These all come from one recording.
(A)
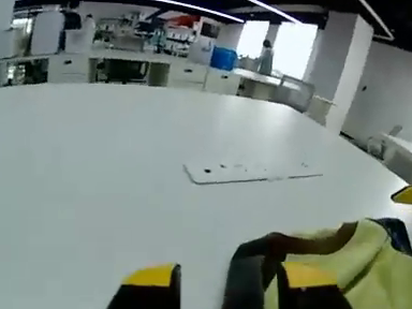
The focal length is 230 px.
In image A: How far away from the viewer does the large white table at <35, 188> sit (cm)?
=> Approx. 22.4 centimeters.
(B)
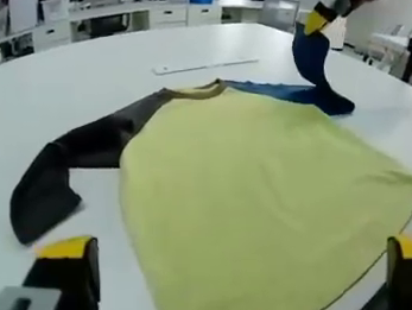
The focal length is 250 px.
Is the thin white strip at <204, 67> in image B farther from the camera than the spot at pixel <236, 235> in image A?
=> Yes.
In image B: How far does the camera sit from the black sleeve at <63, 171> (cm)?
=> Approx. 28.9 centimeters.
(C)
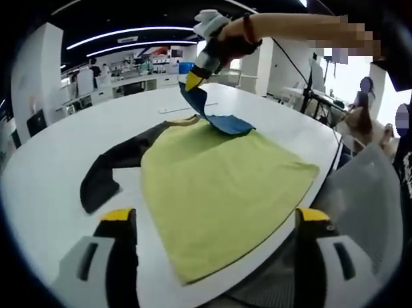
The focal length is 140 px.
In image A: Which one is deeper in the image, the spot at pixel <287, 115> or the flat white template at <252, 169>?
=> The spot at pixel <287, 115>.
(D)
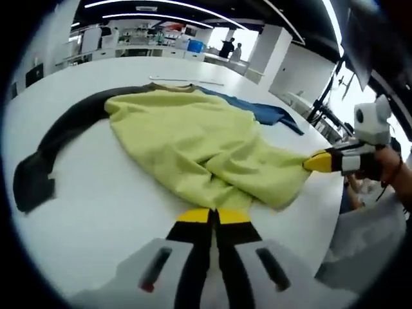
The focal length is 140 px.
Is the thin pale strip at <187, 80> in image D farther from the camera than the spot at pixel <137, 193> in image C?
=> Yes.
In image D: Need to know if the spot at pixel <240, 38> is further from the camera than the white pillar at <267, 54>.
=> Yes.
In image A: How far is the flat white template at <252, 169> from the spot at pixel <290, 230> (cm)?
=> Approx. 14.4 centimeters.
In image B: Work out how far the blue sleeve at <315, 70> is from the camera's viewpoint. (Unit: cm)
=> Approx. 41.0 centimeters.
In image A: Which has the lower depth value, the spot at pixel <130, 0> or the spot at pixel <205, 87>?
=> The spot at pixel <205, 87>.
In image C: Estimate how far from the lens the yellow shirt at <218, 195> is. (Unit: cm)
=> Approx. 23.6 centimeters.
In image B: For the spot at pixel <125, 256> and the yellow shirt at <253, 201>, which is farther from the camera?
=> The yellow shirt at <253, 201>.
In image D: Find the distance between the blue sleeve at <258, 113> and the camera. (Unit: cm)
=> Approx. 37.1 centimeters.
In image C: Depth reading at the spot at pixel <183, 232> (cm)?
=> Approx. 17.9 centimeters.
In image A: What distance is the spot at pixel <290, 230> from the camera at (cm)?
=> Approx. 25.9 centimeters.
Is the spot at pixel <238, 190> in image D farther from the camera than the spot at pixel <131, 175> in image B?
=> No.
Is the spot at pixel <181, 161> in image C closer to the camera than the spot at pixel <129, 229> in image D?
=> No.
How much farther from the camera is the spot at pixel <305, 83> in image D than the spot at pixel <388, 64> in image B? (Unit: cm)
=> 158.4 centimeters.
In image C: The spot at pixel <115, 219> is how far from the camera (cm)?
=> Approx. 7.8 centimeters.
